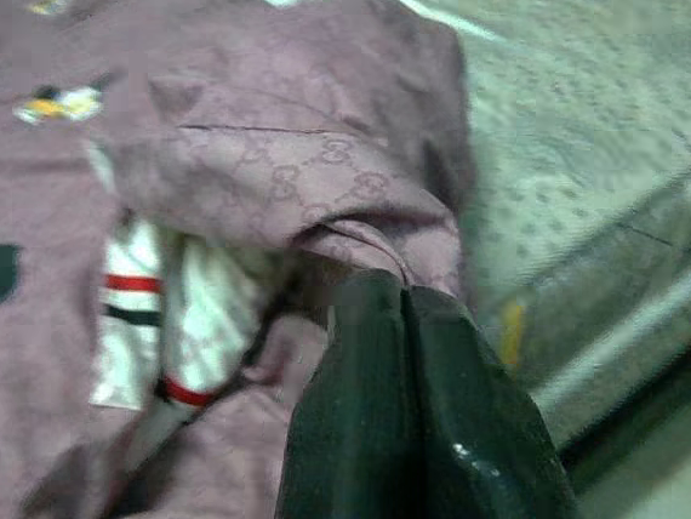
depth of pixel column 647, row 192 - 30.4 cm.
depth to pixel column 538, row 341 - 27.7 cm.
estimated depth of pixel column 18, row 439 - 18.9 cm.
pixel column 513, row 166 depth value - 34.6 cm.
point-to-point distance pixel column 372, row 137–pixel column 513, row 166 - 17.5 cm.
